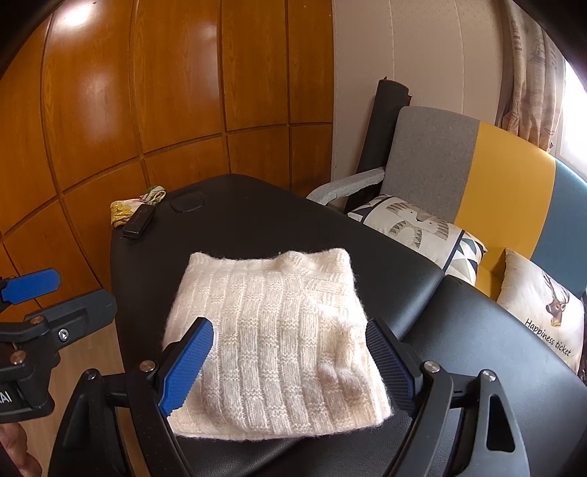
The black padded vinyl table at (x=257, y=224) has a depth from the camera of 543 millimetres.
Relative to the camera, the spot at (x=280, y=141) sits at a depth of 1141 millimetres.
The distance from the camera to the spot at (x=288, y=65) comes out to 891 millimetres.
The spot at (x=297, y=135) lies at roughly 1191 millimetres from the camera.
